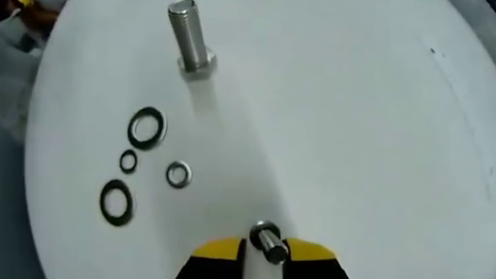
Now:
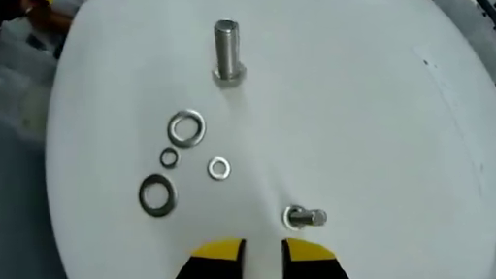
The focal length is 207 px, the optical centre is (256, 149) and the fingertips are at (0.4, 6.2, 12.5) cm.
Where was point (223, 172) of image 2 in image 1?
[183, 178]
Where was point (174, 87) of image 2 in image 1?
[144, 83]
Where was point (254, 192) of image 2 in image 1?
[219, 199]
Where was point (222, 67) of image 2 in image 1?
[186, 56]
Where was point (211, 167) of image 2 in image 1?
[170, 172]
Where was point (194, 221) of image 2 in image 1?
[153, 231]
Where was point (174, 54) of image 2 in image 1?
[145, 47]
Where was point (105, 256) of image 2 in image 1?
[75, 262]
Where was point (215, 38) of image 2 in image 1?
[171, 22]
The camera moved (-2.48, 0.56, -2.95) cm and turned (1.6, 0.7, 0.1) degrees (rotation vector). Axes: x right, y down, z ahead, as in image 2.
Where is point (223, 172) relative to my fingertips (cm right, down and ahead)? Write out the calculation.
In image 1: (183, 178)
Lens distortion: small
Corrected for the turn = (183, 178) rotated by (-1.6, -0.7, -0.1) degrees = (180, 184)
Parallax in x = 180 - 223 = -43 px
Pixels from centre = 180 - 256 = -76 px
Depth = (focal length * move right - pixels from centre * move ahead) / parallax = (207 * (-2.48) - (-76) * (-2.95)) / (-43) = (-513.36 - 224.2) / (-43) = -737.56 / (-43) = 17.2 cm
Right of the camera = (x - centre x) * depth / focal length = (223 - 256) * 17.2 / 207 = -2.7 cm
Down from the camera = (y - centre y) * depth / focal length = (172 - 149) * 17.2 / 207 = 1.9 cm
Offset = (right, down, depth) - fingertips = (-2.7, 1.9, 17.2) - (0.4, 6.2, 12.5) = (-3.1, -4.3, 4.7) cm
Between the fingers? no
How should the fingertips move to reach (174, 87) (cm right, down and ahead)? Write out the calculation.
In image 1: (144, 83)
Lens distortion: too large to triangulate
Estimated depth: about 18.4 cm
Right of the camera: about -8.0 cm
Down from the camera: about -6.0 cm
Offset = (right, down, depth) - fingertips = (-8.0, -6.0, 18.4) - (0.4, 6.2, 12.5) = (-8.4, -12.2, 5.9) cm
Between the fingers? no
